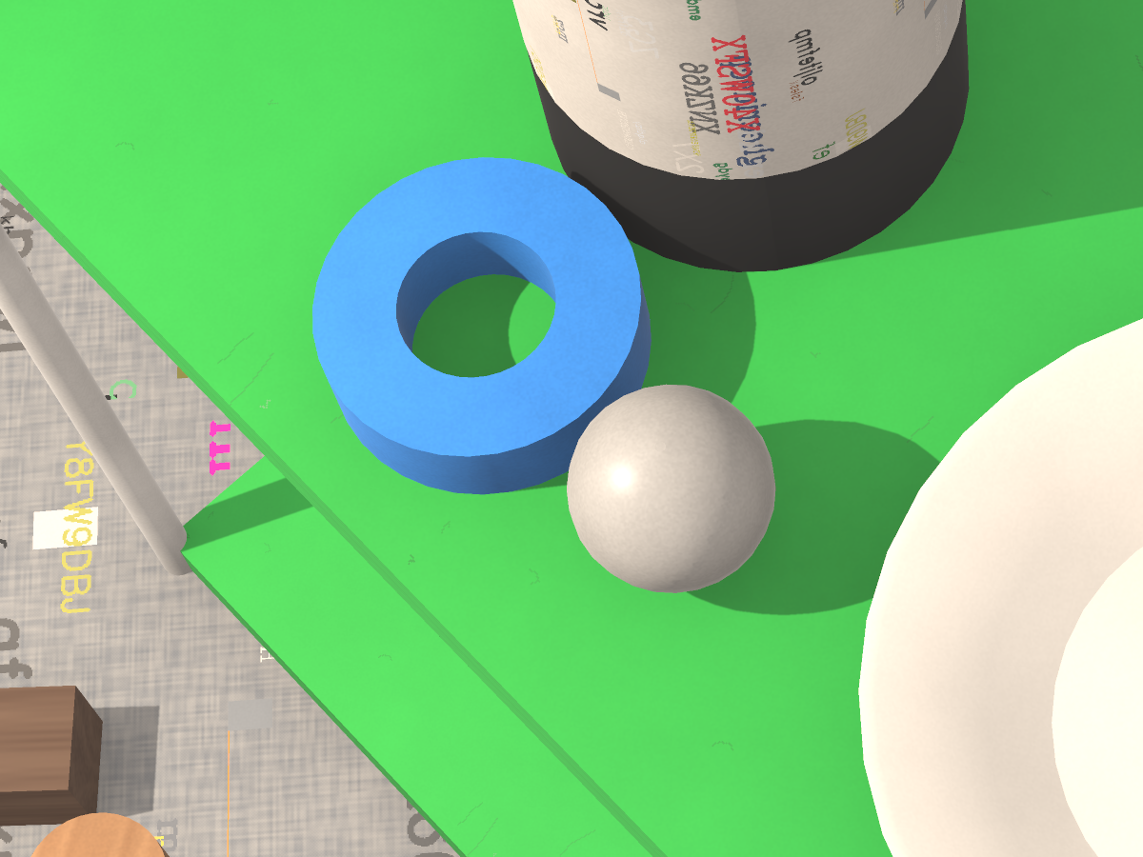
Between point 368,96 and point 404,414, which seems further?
point 368,96

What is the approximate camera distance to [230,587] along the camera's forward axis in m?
1.032

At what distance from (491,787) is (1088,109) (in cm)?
35.8

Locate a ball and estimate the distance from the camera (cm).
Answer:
[671,488], 64.4 cm

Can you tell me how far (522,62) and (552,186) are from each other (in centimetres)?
4.5

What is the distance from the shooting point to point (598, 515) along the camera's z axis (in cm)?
65.0

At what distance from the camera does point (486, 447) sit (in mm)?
673

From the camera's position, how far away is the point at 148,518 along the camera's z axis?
101.2 centimetres

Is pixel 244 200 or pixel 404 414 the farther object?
pixel 244 200

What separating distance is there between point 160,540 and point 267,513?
34mm

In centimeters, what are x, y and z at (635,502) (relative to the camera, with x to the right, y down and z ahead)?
(1.2, 1.4, 64.5)

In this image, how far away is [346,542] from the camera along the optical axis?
1.033 meters

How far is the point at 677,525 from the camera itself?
2.115 ft

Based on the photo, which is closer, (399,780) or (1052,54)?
(1052,54)

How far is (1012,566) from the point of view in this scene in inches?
25.88

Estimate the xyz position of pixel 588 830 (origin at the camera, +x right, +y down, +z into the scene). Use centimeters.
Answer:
(0.5, 11.4, 98.7)

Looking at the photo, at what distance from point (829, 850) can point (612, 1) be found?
164mm

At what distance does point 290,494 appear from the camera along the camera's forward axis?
104.2 cm
